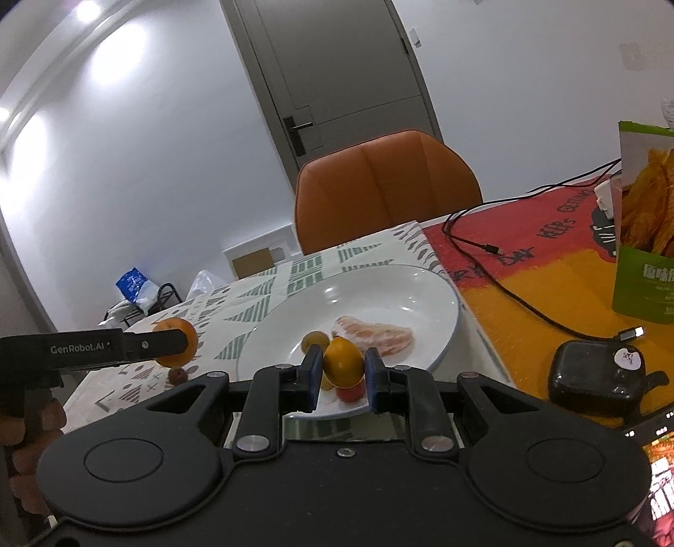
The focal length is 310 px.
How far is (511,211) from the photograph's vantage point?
0.47 m

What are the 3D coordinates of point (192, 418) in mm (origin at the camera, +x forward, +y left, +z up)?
(62, 36, -33)

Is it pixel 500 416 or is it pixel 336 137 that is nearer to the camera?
pixel 500 416

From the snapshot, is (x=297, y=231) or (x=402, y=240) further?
(x=297, y=231)

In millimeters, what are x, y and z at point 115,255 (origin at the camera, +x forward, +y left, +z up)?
(1780, 1622, 161)

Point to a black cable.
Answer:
[506, 295]

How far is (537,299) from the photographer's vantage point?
0.27 meters

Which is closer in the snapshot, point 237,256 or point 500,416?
point 500,416

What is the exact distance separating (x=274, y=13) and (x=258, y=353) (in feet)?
6.06

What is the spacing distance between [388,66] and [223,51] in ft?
3.05

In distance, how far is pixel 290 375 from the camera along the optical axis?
0.10 metres

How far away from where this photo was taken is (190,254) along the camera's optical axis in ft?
5.96

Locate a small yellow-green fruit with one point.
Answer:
(316, 340)

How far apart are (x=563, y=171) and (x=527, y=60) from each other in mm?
341

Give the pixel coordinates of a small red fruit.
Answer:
(350, 392)

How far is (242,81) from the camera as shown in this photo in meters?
1.42

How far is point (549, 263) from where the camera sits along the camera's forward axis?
12.28 inches

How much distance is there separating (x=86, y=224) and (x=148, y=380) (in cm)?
213.6

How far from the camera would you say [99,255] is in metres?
1.77

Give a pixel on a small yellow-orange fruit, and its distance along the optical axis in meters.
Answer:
(342, 364), 0.127 meters

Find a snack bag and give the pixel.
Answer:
[645, 219]

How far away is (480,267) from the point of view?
35.2 cm

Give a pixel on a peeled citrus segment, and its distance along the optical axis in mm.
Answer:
(373, 335), 267 mm
